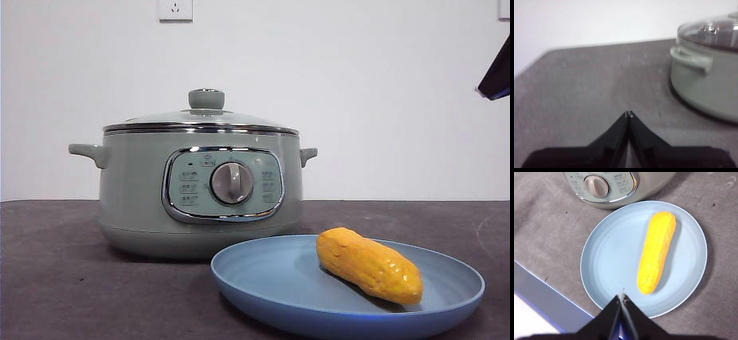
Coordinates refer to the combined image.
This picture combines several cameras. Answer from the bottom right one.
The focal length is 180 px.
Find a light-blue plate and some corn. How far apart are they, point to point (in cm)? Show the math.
Light-blue plate: pixel (605, 257), depth ≈ 32.3 cm
Corn: pixel (656, 251), depth ≈ 25.5 cm
Gap across the image ≈ 7.8 cm
Depth gap = 32.3 − 25.5 = 6.8 cm
Total distance = √(gap across the image² + depth gap²) = √(7.8² + 6.8²) = 10.3 cm
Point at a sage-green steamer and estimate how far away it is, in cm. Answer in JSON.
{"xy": [650, 179], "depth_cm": 28.7}
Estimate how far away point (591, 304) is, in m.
0.30
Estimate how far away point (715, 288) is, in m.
0.25
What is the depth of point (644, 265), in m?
0.25
